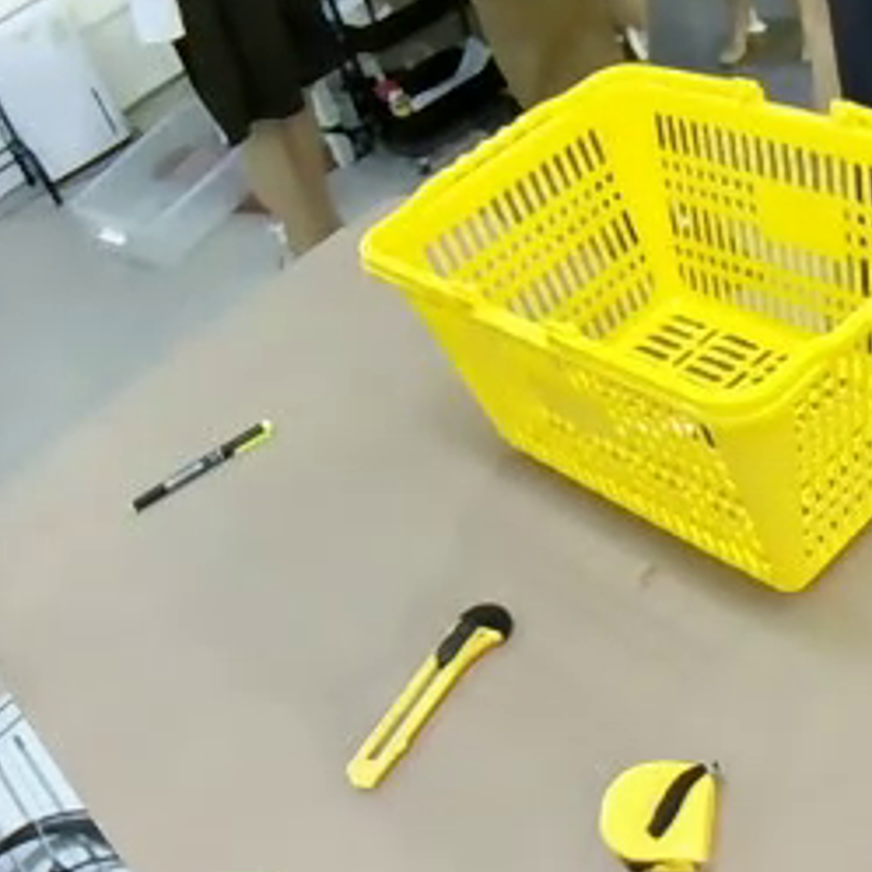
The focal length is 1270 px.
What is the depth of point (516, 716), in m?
0.741
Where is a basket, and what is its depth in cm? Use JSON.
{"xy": [705, 295], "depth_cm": 95.6}
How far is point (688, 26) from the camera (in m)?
3.367
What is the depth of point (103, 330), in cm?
309.5
